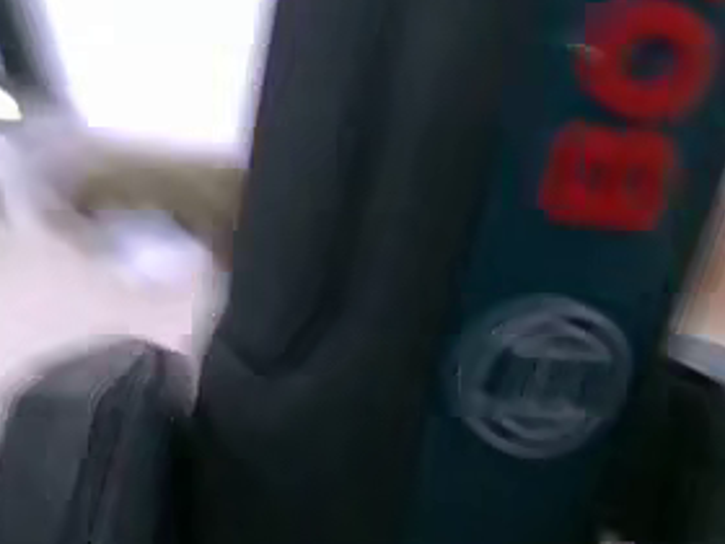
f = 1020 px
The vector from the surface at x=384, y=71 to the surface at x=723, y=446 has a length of 0.037 meters.
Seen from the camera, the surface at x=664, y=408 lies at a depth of 0.078 meters.
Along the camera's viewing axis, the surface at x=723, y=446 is 0.074 meters out.
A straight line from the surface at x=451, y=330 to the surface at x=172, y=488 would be 0.025 meters long.
